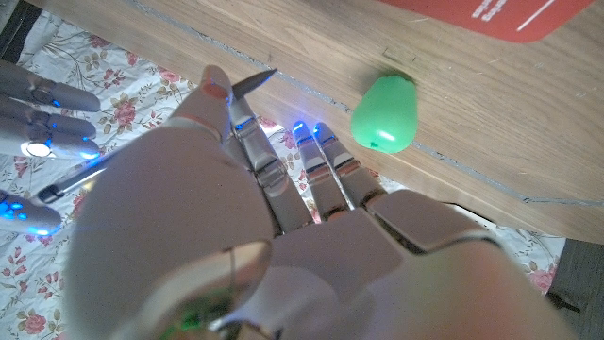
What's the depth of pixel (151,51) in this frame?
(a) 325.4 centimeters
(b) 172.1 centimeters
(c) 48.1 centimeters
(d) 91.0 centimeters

c

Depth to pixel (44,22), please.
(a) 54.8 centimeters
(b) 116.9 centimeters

a

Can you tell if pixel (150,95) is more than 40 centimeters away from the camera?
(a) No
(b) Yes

b

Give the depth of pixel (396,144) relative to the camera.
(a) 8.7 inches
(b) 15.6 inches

a

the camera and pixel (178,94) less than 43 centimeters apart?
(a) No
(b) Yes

a

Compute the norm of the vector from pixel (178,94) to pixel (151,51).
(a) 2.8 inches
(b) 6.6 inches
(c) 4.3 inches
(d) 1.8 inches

c

